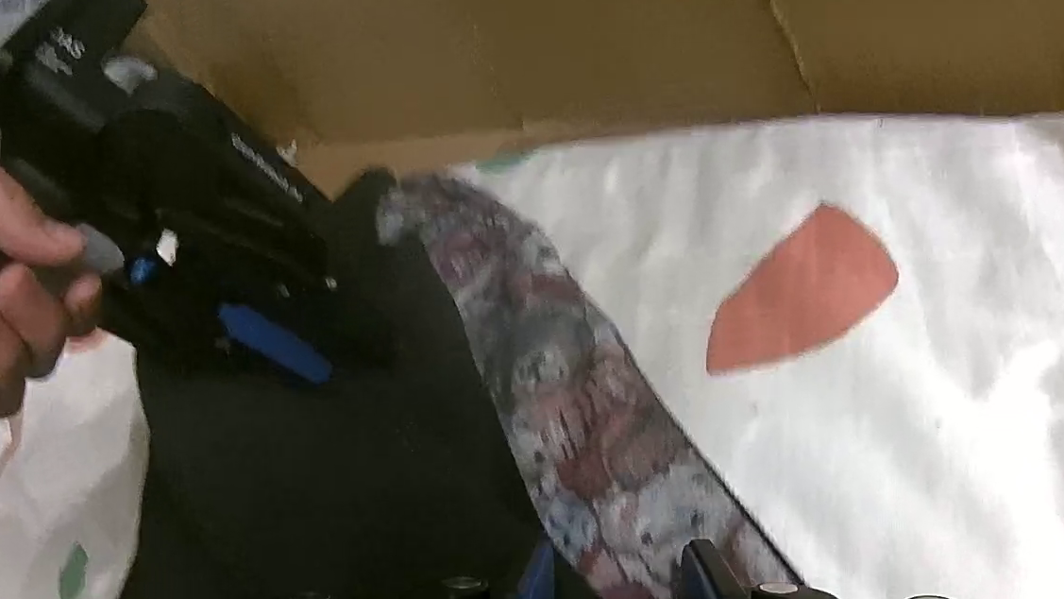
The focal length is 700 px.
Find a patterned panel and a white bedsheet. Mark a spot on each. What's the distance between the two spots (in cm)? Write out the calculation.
Patterned panel: at (575, 398), depth ~ 21.8 cm
White bedsheet: at (1009, 407), depth ~ 16.7 cm
Offset in the image plane ~ 11.8 cm
Depth offset = 21.8 - 16.7 = 5.1 cm
Straight-line distance = sqrt(offset in the image plane**2 + depth offset**2) = sqrt(11.8**2 + 5.1**2) = 12.9 cm
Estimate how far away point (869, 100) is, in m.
0.279
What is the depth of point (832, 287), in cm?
21.9
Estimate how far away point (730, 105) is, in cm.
32.9
